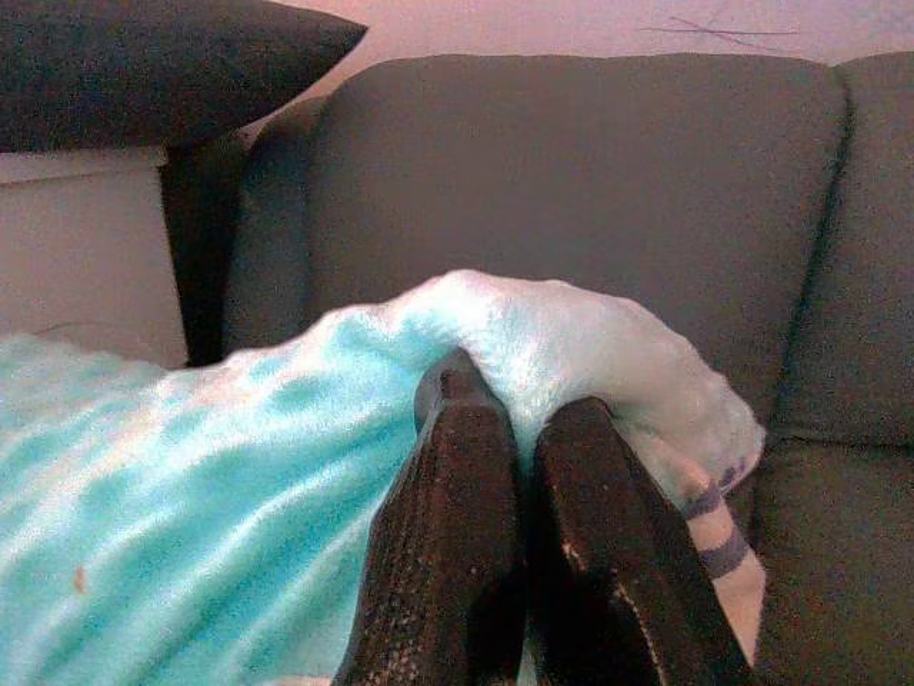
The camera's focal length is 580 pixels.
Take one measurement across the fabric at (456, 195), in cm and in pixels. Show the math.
Physical size ≈ 59.1 cm
Edge pixels: (249, 166), (812, 245)
Apparent size = √((812 - 249)² + (245 - 166)²) = 569 px
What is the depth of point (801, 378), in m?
0.490
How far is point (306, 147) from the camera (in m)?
0.637
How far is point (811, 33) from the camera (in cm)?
59.6
